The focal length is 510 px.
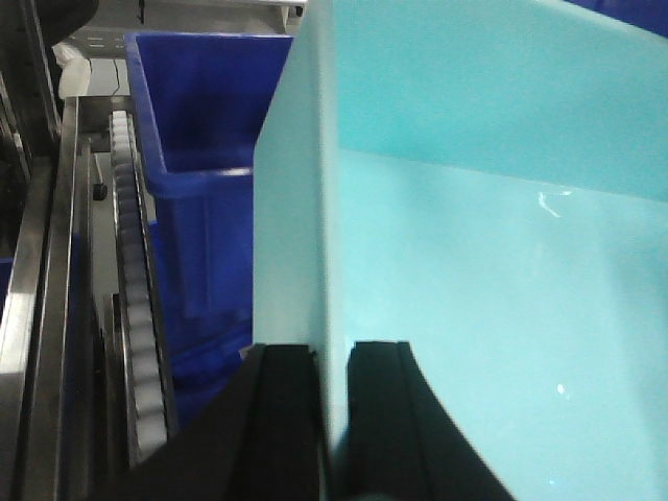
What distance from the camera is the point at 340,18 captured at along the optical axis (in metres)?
0.194

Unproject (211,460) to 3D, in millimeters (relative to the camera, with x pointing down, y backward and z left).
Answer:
(32, -72, 15)

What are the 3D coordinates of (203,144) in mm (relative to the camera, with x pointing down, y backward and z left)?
(-139, -867, 199)

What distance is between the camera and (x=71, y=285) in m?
0.506

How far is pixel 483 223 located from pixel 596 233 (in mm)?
77

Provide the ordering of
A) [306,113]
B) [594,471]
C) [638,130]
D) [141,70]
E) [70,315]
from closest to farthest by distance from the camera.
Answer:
[306,113] < [594,471] < [638,130] < [70,315] < [141,70]

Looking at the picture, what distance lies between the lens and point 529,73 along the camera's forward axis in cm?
24.0

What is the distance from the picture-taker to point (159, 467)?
0.231 ft

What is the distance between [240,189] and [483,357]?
0.882ft

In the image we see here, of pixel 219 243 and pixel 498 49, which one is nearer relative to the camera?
pixel 498 49

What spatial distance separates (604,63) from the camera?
0.249 m

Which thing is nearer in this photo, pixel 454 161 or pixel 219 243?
pixel 454 161

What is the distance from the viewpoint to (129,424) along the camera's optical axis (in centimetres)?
45.0

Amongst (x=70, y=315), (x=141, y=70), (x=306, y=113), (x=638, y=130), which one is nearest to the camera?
(x=306, y=113)

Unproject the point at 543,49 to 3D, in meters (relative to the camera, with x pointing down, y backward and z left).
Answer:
(-0.080, -0.233, -0.099)

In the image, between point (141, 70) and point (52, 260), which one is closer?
point (52, 260)

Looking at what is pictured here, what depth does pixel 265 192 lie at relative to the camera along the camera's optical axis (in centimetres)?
19.6

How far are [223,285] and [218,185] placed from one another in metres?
0.171

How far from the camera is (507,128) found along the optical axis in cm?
25.0

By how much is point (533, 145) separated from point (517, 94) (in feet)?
0.095

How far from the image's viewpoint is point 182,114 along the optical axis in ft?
2.772

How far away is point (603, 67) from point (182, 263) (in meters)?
0.397

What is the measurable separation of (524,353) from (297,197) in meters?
0.138
